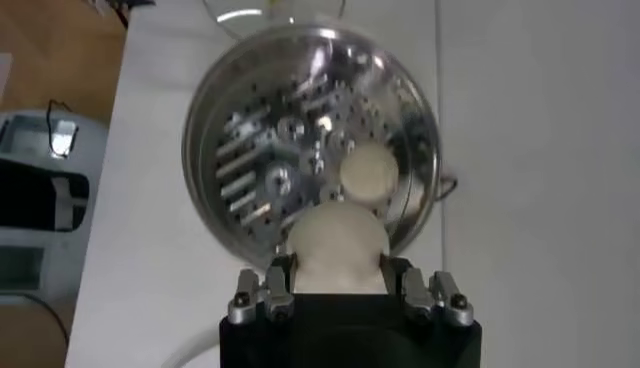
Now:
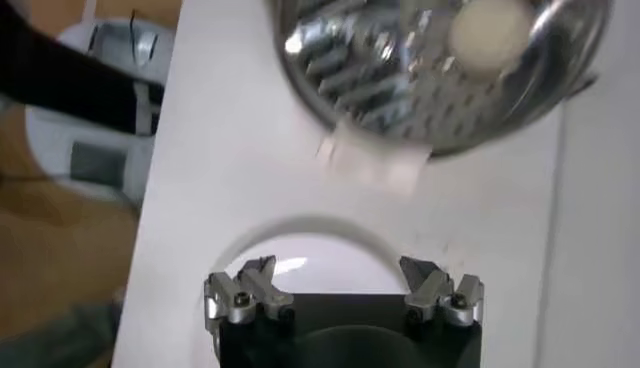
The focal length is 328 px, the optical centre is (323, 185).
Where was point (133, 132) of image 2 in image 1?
[52, 228]
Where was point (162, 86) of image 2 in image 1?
[85, 177]
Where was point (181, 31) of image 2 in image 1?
[108, 158]
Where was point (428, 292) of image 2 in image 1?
on the gripper
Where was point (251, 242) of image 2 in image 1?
[187, 353]
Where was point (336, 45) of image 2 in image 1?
[250, 189]
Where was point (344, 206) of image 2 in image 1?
hidden
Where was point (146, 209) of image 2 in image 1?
[74, 337]
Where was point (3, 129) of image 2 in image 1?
out of view
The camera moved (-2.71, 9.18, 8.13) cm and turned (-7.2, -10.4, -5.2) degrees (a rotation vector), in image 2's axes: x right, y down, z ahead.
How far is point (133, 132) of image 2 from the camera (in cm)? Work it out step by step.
Same point in image 1: (52, 228)
Lens distortion: small
With the camera's turn undone = (52, 228) rotated by (7.2, 10.4, 5.2) degrees = (140, 165)
Disparity in y = 165 - 132 = 33 px
Pixels from centre = 165 - 185 = -20 px
Depth = (focal length × move down - pixels from centre × move ahead) / disparity = (328 × 9.18 - (-20) × 8.13) / 33 = (3011.04 - (-162.6)) / 33 = 3173.64 / 33 = 96.2 cm
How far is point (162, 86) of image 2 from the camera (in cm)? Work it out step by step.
Same point in image 1: (85, 177)
Lens distortion: small
With the camera's turn undone = (85, 177) rotated by (7.2, 10.4, 5.2) degrees = (167, 121)
Disparity in y = 121 - 86 = 35 px
Pixels from centre = 121 - 185 = -64 px
Depth = (focal length × move down - pixels from centre × move ahead) / disparity = (328 × 9.18 - (-64) × 8.13) / 35 = (3011.04 - (-520.32)) / 35 = 3531.36 / 35 = 100.9 cm
